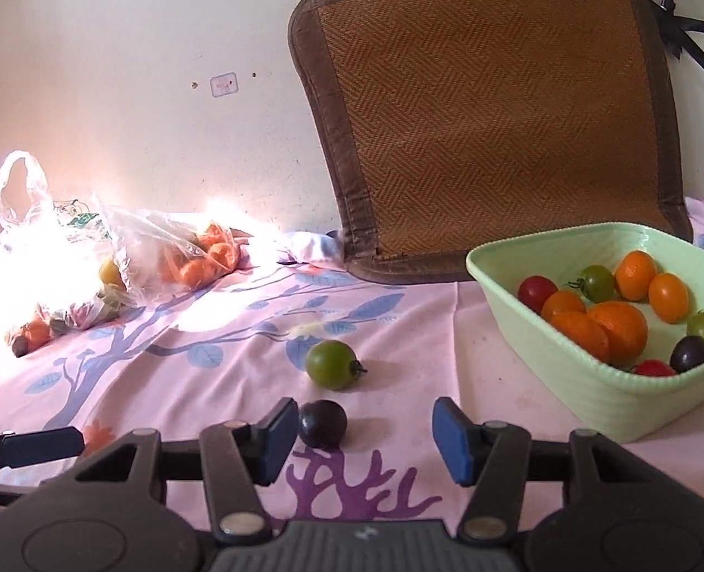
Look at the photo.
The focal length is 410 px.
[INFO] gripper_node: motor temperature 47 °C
Tell me the distance from the camera to the green fruit at (330, 364). Measure in cm.
22.8 centimeters
Camera distance of the brown woven cushion at (489, 116) in cm?
36.3 centimeters
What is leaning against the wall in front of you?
A brown woven panel with a dark border
What is the depth value of the dark purple fruit at (322, 423) in cm?
18.9 centimeters
Please tell me the depth of the spot at pixel (647, 167) as seen from the camera. Measure in cm.
33.9 centimeters
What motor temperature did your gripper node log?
The logged motor temperature is 47 °C.
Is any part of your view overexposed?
Yes, the left side around the plastic bags is washed out by bright light.
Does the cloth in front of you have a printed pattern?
Yes, it does.
